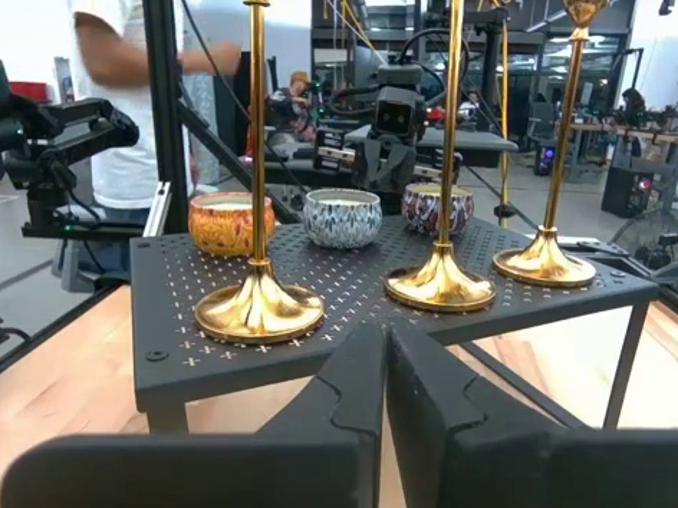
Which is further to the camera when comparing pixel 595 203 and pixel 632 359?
pixel 595 203

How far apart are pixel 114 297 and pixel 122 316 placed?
0.214 feet

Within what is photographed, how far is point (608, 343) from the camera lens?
1.672ft

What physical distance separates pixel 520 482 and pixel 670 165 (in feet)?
14.98

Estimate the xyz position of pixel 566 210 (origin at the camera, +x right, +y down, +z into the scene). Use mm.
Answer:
(2345, -451, 4768)

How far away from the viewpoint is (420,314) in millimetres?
254

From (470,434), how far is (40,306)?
9.029ft

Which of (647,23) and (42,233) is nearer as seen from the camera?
(42,233)

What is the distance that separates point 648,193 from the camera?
410.8 centimetres

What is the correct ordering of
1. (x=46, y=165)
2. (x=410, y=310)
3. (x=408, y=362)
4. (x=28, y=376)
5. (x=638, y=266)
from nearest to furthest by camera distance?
(x=408, y=362) < (x=410, y=310) < (x=28, y=376) < (x=638, y=266) < (x=46, y=165)

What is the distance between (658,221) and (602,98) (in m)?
3.43

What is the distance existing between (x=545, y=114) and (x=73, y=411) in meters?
6.50

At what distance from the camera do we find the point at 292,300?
9.46 inches

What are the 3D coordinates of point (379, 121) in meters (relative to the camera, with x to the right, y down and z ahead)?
(0.051, -0.164, 0.577)

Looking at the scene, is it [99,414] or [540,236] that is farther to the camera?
[99,414]

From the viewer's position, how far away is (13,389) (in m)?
0.41

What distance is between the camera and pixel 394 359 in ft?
0.30

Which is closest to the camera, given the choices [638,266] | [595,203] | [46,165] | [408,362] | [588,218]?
[408,362]

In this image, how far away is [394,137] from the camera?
0.57 metres

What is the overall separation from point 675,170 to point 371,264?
430.1cm

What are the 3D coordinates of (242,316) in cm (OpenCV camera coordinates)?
(-4.7, 3.0, 22.5)

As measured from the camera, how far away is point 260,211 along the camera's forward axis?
0.23 m

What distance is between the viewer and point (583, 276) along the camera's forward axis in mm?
302
